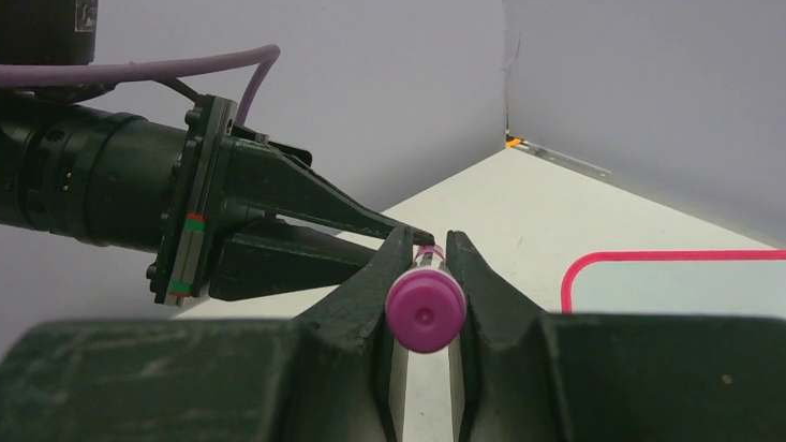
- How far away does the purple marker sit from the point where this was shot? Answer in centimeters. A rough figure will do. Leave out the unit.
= 8
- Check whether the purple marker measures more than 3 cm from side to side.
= no
